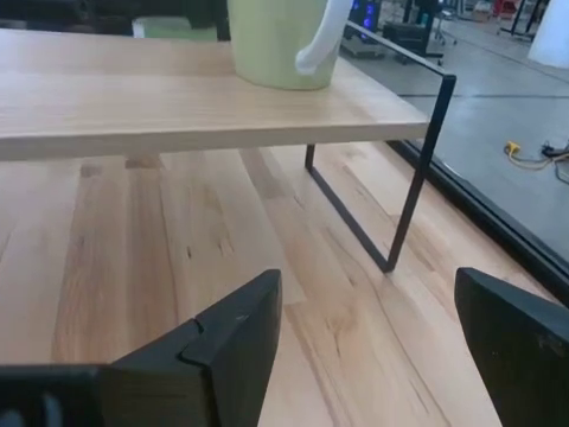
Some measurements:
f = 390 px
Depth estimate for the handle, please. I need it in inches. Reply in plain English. Measured from the camera, the handle is 9.7 inches away.
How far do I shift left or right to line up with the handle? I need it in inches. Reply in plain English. Compared with the fingertips, the handle sits off to the side by 0.8 inches left.
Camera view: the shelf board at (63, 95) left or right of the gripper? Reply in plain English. The side of the gripper that the shelf board is on is the left.
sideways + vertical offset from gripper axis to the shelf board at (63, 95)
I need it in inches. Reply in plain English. To line the gripper up with the shelf board at (63, 95) in its own frame, it should move 6.3 inches left and 1.7 inches up.
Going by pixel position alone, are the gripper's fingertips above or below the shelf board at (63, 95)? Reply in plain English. The gripper's fingertips appear below the shelf board at (63, 95) in the frame.
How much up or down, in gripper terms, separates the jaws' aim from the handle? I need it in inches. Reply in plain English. From the hand camera's perspective, the handle is offset from the gripper centerline by 2.7 inches up.
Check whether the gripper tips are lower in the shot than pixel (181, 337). No.
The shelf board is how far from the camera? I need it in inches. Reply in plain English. From the viewpoint of this photo, the shelf board is 8.4 inches away.
